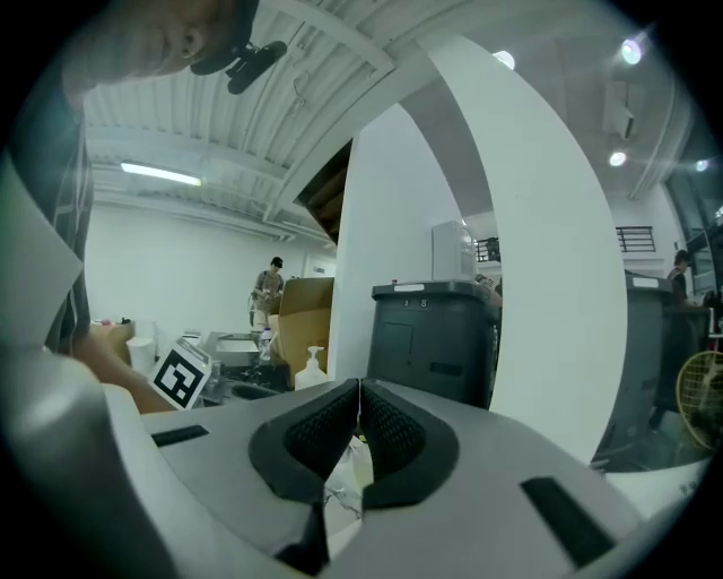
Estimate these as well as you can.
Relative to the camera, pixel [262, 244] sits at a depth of 3.16 m.
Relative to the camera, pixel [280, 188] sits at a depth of 1.93 m.
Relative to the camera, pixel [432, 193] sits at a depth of 2.09 m.
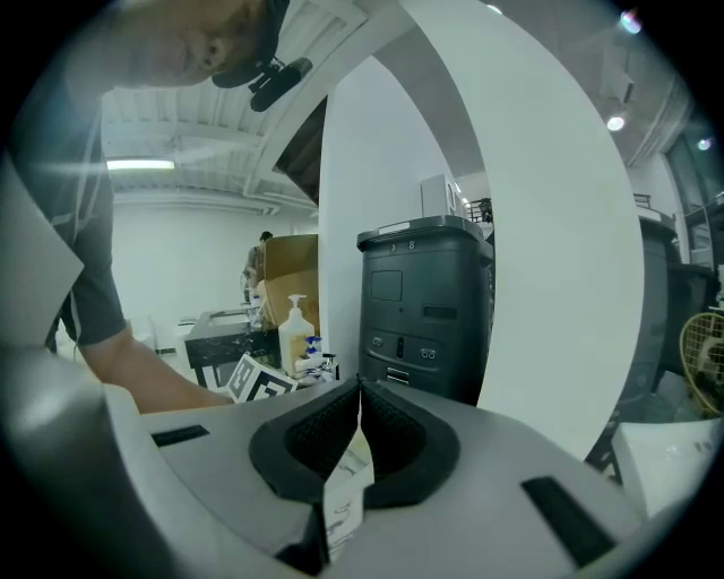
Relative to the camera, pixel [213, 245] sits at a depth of 2.45 m.
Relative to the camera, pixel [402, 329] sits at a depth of 0.66 m.
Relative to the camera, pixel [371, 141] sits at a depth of 1.14 m.
